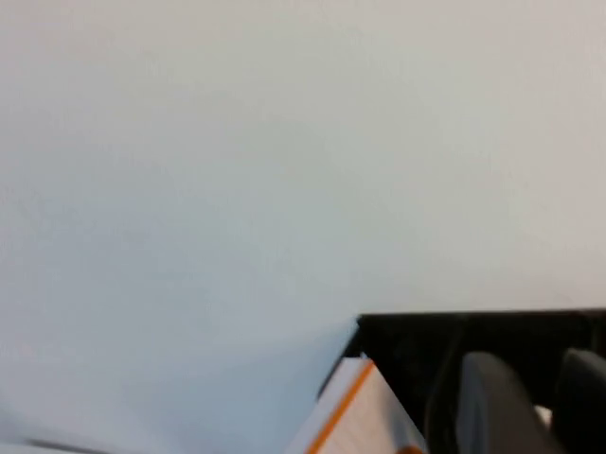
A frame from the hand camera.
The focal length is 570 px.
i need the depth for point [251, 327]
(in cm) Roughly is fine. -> That's 47 centimetres.
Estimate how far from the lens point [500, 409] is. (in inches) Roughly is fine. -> That's 4 inches.
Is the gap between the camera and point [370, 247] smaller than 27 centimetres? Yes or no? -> no
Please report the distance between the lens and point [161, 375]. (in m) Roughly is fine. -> Point [161, 375] sits about 0.59 metres away.
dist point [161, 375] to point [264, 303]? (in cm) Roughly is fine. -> Straight line: 21 centimetres.
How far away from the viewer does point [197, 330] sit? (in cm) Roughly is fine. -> Maybe 51 centimetres.
